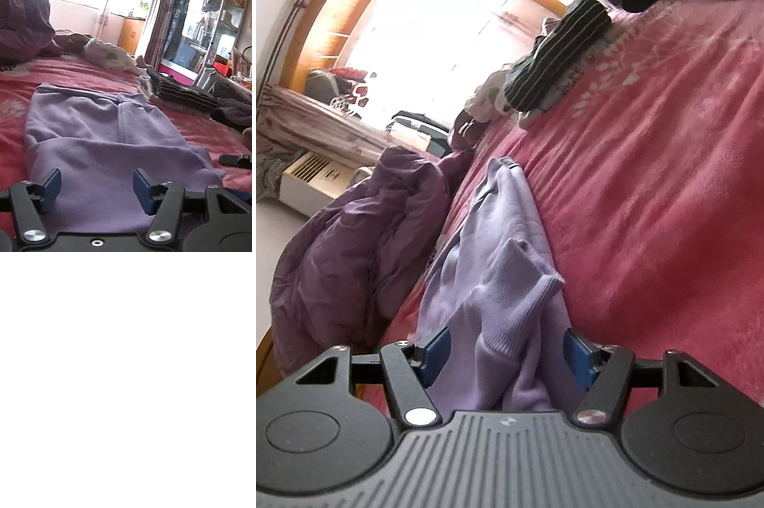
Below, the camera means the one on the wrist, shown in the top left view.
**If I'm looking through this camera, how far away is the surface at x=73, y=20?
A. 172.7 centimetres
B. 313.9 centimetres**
B.

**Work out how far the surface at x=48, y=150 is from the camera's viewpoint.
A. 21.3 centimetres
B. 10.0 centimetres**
A.

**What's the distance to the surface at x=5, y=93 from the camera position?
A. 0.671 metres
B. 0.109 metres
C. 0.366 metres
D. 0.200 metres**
C.

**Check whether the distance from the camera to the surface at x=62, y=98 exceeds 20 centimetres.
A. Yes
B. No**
A.

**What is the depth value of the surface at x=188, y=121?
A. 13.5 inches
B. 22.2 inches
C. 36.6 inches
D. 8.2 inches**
B.

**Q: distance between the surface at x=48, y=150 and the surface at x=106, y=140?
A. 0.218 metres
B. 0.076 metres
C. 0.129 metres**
C.

